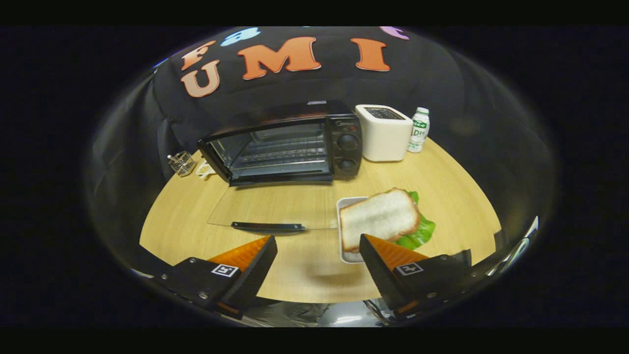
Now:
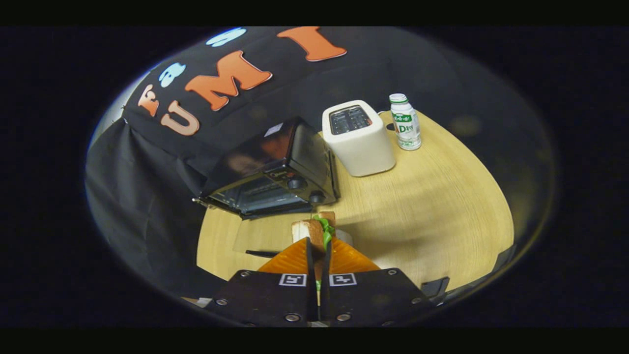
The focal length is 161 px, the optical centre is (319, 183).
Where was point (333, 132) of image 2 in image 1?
[374, 115]
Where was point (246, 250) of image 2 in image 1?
[233, 222]
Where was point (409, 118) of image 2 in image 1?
[424, 125]
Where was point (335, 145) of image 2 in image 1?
[374, 125]
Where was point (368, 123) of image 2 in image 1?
[401, 118]
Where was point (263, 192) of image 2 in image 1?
[267, 159]
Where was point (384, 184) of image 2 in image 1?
[397, 170]
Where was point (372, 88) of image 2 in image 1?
[386, 102]
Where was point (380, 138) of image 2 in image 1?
[407, 131]
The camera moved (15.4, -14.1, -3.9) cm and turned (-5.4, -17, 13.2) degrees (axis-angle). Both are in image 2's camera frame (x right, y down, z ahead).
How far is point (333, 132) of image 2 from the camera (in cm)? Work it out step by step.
In image 1: (374, 115)
Lens distortion: too large to triangulate
Depth ~ 32.9 cm
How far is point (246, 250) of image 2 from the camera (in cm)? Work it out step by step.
In image 1: (233, 222)
Lens distortion: too large to triangulate
Depth ~ 42.7 cm
